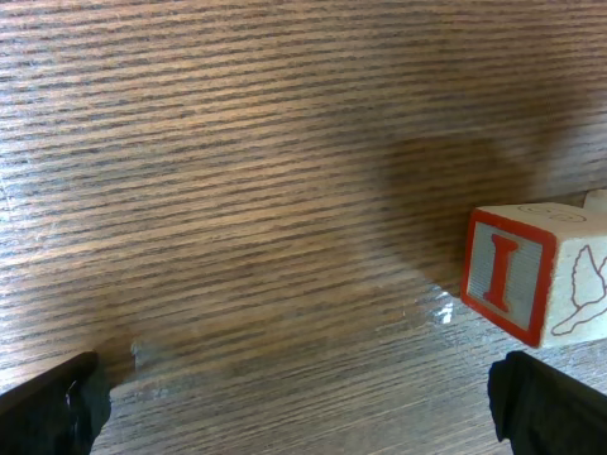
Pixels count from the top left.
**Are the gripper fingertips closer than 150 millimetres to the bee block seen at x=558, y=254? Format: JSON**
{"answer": true}

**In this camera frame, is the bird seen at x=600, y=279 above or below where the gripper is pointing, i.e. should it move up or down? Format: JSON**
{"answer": "up"}

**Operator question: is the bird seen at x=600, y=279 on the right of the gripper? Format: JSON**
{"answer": true}

